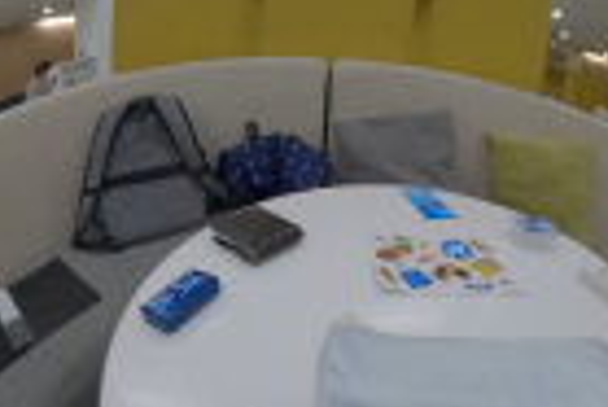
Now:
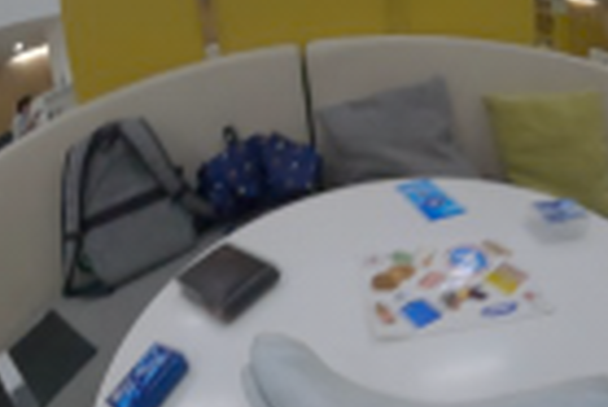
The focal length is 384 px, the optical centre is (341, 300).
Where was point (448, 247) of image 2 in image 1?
[441, 239]
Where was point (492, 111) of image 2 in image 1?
[490, 147]
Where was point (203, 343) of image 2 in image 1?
[232, 277]
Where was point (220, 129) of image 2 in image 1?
[243, 123]
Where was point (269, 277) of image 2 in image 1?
[294, 235]
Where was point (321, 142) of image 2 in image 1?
[333, 150]
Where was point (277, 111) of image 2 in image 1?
[297, 116]
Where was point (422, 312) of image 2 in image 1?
[417, 279]
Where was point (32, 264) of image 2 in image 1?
[46, 212]
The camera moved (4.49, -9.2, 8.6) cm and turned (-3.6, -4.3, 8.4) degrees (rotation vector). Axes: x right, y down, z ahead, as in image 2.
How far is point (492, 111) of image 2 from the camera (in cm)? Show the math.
Match in image 1: (490, 147)
Lens distortion: too large to triangulate
Depth by eye ≈ 104.7 cm
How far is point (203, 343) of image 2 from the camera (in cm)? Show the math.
Match in image 1: (232, 277)
Lens distortion: too large to triangulate
Depth by eye ≈ 41.6 cm
